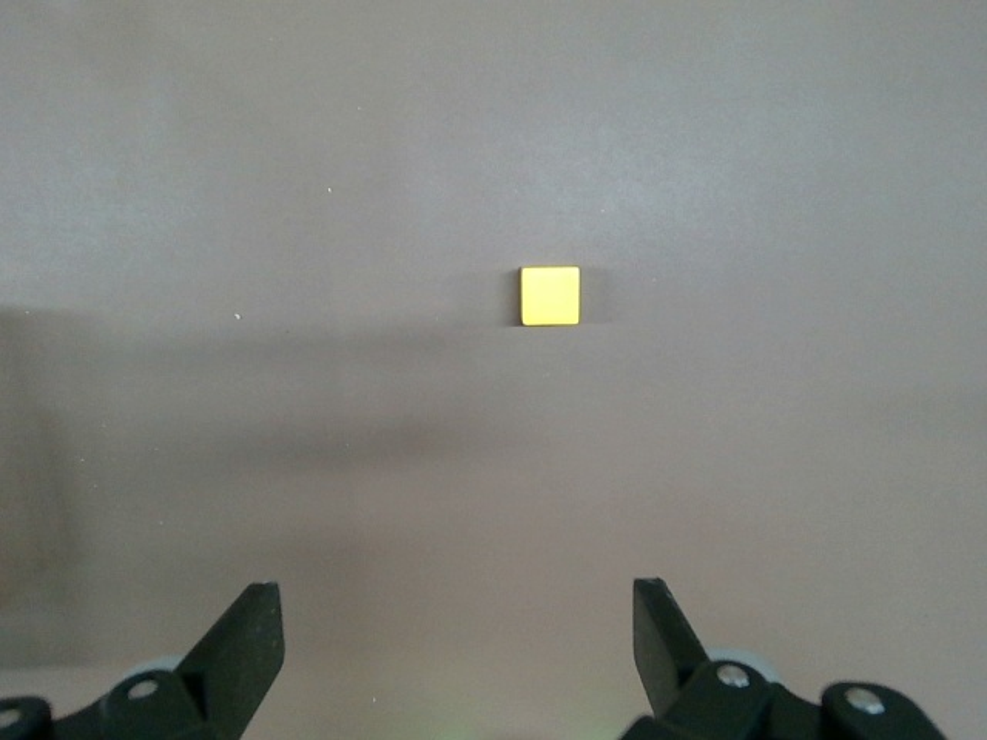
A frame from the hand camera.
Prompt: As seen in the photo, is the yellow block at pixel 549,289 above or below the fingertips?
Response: above

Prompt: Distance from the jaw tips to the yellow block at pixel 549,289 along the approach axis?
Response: 373 mm

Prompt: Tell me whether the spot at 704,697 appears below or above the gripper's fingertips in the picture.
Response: below

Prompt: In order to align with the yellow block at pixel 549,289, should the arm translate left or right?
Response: right

